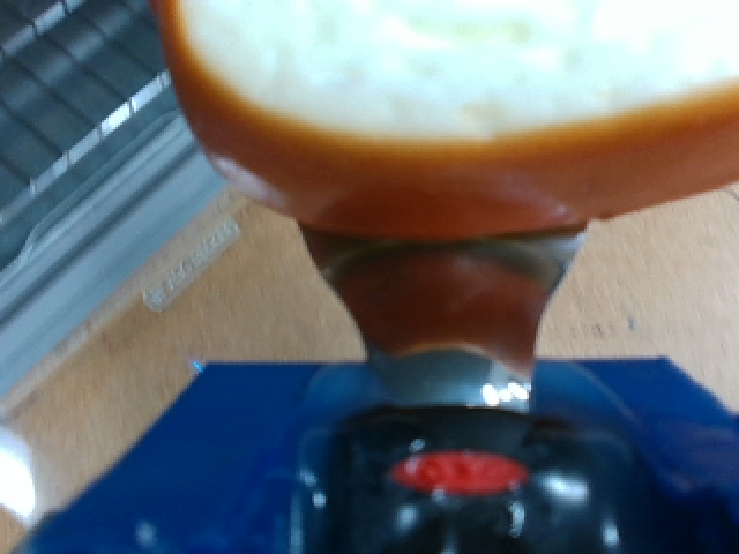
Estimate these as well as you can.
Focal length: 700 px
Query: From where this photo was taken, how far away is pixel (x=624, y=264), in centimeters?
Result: 43.3 centimeters
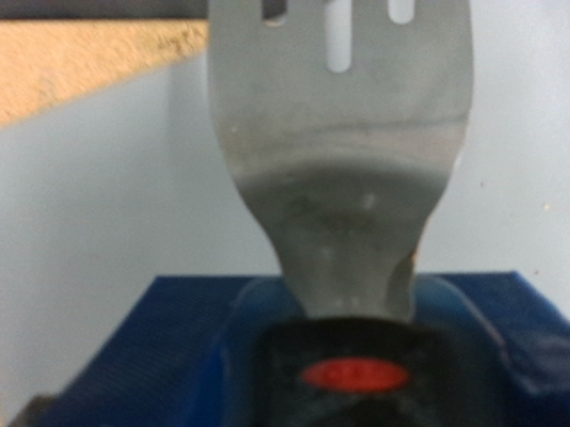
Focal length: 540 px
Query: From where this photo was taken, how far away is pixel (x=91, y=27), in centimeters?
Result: 42.3 centimeters
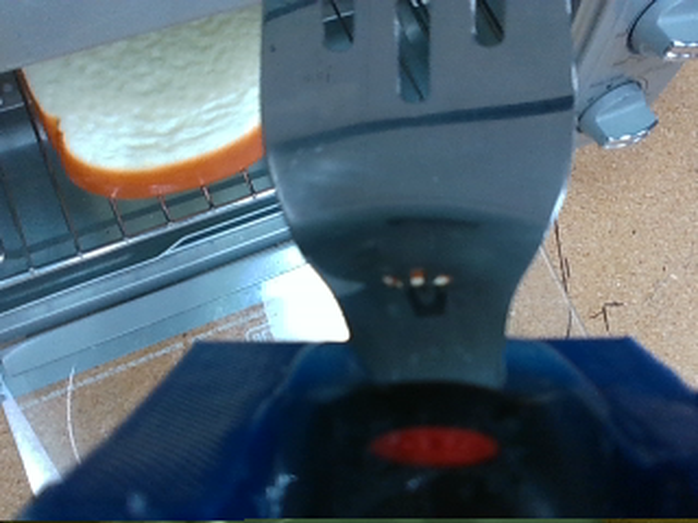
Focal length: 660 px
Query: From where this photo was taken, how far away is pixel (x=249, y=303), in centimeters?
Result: 33.5 centimeters
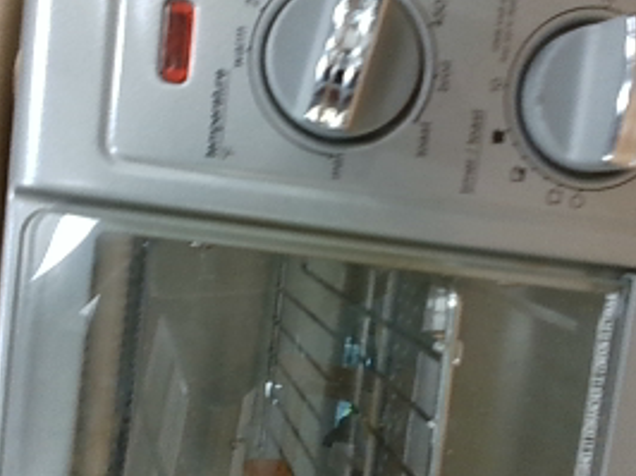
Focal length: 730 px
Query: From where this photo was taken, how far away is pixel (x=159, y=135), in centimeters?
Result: 17.0 centimeters
